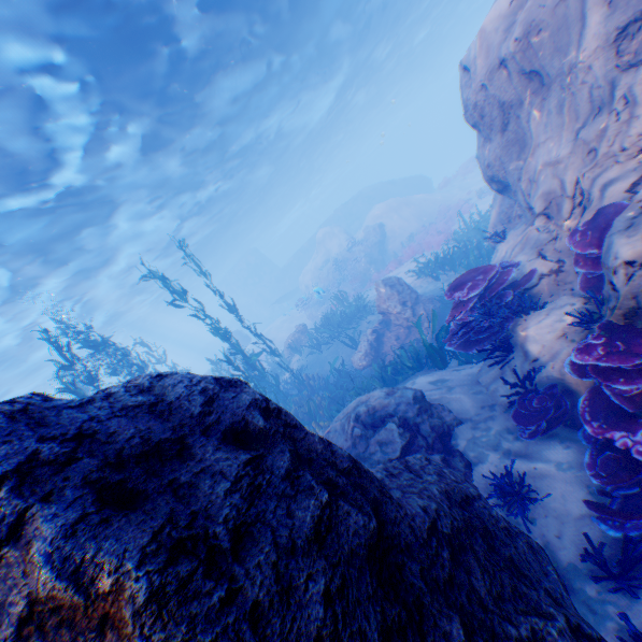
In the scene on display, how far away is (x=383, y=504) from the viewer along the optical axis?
83.4 inches

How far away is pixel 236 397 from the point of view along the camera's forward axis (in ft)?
7.40

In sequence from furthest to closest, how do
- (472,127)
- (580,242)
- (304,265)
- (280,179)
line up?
(304,265)
(280,179)
(472,127)
(580,242)

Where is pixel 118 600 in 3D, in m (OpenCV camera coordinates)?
(-0.72, 0.99, 1.18)

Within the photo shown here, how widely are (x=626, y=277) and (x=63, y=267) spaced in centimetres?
2213

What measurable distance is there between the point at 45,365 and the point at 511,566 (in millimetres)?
35855

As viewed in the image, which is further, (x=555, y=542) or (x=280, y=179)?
(x=280, y=179)

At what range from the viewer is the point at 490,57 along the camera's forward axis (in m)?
7.07

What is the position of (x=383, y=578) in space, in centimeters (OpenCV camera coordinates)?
(31, 130, 171)

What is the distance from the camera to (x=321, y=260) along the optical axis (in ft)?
112

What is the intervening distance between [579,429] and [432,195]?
1070 inches

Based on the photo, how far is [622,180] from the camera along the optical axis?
495 centimetres

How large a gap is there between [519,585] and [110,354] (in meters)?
11.4

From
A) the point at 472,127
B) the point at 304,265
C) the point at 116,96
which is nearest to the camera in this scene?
the point at 472,127

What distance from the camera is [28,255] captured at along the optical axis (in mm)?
14886

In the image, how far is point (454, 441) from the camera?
4.99m

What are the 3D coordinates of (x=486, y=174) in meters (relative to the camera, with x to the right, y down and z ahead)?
(4.18, -3.69, 8.92)

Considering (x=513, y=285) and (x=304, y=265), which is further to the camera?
(x=304, y=265)

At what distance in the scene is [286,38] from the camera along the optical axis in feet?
53.8

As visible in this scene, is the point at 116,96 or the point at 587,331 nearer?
the point at 587,331

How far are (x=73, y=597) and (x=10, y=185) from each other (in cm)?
1482

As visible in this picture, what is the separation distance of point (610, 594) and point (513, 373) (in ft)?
8.32

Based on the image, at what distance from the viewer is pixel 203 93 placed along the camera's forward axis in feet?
49.3
